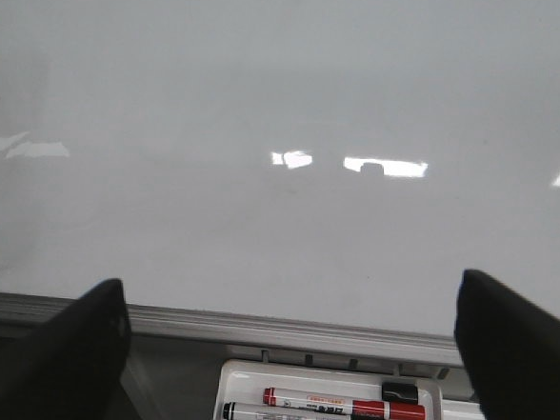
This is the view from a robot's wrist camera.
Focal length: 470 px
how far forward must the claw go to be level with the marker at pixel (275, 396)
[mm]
The marker at pixel (275, 396) is 229 mm ahead.

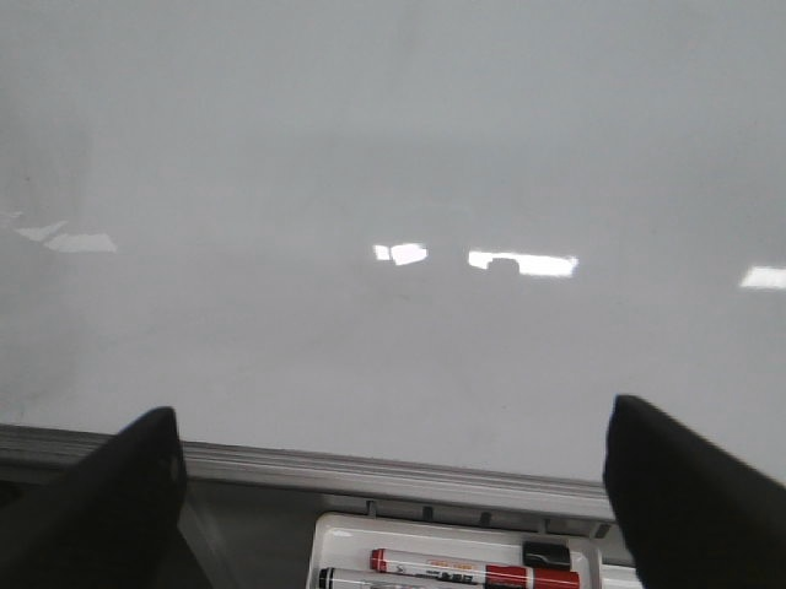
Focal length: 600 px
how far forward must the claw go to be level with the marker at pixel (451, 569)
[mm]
The marker at pixel (451, 569) is 222 mm ahead.

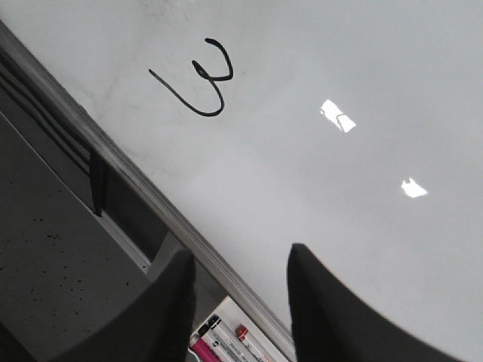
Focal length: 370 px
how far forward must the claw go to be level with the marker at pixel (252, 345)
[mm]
The marker at pixel (252, 345) is 254 mm ahead.

